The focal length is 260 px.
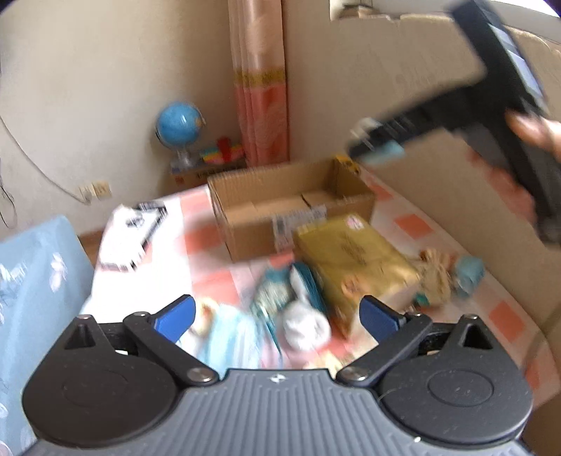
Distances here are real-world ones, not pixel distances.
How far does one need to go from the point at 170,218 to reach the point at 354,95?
489mm

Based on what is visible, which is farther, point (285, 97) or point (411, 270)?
point (285, 97)

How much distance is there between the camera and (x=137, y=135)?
1.062 m

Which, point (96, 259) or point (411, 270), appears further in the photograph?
point (96, 259)

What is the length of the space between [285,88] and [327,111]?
0.889 ft

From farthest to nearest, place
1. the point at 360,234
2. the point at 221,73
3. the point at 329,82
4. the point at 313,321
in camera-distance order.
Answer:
the point at 221,73 → the point at 329,82 → the point at 360,234 → the point at 313,321

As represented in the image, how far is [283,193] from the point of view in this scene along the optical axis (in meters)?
0.465

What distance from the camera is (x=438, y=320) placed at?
0.265 meters

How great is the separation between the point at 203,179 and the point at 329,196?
2.494 feet

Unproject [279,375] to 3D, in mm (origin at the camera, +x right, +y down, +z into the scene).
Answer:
(0, 36, 60)

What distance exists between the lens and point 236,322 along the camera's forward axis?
9.84 inches

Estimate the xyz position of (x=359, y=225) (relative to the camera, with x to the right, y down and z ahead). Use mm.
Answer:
(103, -13, 318)

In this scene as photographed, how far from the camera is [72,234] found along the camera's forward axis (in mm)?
680

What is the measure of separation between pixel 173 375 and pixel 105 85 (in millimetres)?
1305

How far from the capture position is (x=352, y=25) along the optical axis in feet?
1.403

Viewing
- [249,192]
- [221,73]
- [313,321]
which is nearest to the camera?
[313,321]

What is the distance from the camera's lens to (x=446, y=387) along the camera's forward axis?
47 mm

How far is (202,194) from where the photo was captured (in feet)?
1.674

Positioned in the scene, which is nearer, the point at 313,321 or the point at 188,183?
the point at 313,321

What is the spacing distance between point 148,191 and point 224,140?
1.594ft

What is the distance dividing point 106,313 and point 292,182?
1.215ft

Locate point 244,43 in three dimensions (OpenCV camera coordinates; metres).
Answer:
(-0.107, -0.631, 0.680)

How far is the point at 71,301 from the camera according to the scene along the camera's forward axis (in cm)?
59.9
